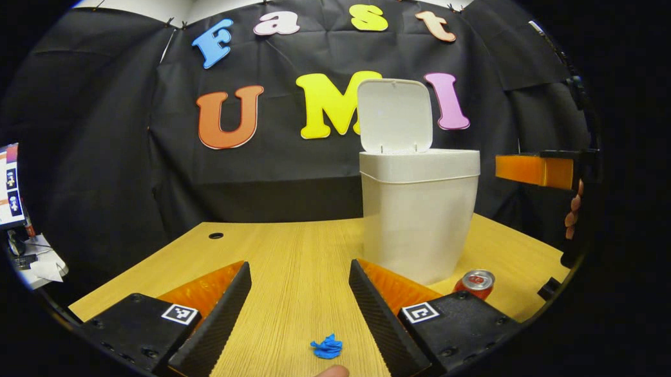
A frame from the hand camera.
- the counter at column 293, row 264 range from camera (cm): 43.4
- point column 308, row 249 camera distance (cm): 50.5
- depth of point column 149, row 119 (cm): 57.2
- distance camera to point column 391, row 60 (cm): 68.6
- viewer distance to point column 155, row 150 (cm): 60.1
